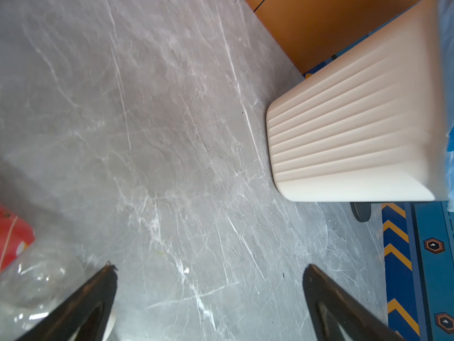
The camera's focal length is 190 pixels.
vertical end effector jog to the white ribbed bin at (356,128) in wrist frame = Up: 19 millimeters.
lateral correction for the white ribbed bin = Right.
